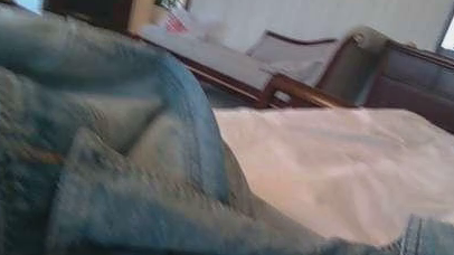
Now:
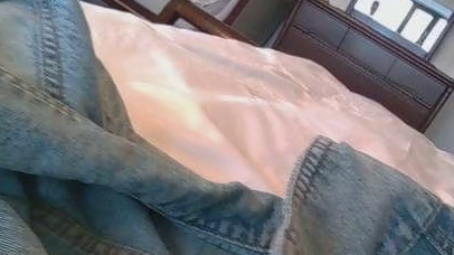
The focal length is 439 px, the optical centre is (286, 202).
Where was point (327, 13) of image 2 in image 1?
[416, 58]
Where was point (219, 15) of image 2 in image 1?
[313, 79]
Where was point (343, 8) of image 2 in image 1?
[432, 49]
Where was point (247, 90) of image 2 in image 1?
[349, 157]
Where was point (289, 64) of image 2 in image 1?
[384, 120]
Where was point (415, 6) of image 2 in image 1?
out of view
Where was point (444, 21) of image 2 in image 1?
out of view
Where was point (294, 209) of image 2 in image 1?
out of view
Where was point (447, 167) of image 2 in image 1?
out of view
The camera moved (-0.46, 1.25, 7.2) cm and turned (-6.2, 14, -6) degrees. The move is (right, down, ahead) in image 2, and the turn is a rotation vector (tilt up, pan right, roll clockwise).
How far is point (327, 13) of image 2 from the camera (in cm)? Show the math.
Same point in image 1: (416, 58)
Lens distortion: small
With the camera's turn undone = (416, 58) rotated by (6.2, -14, 6) degrees = (325, 20)
Shift in y = 20 − 13 = 7 px, too small to triangulate
Depth by eye ≈ 277.5 cm
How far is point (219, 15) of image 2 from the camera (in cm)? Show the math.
Same point in image 1: (313, 79)
Lens distortion: small
With the camera's turn undone = (313, 79) rotated by (6.2, -14, 6) degrees = (220, 22)
Shift in y = 22 − 15 = 7 px, too small to triangulate
Depth by eye ≈ 272.8 cm
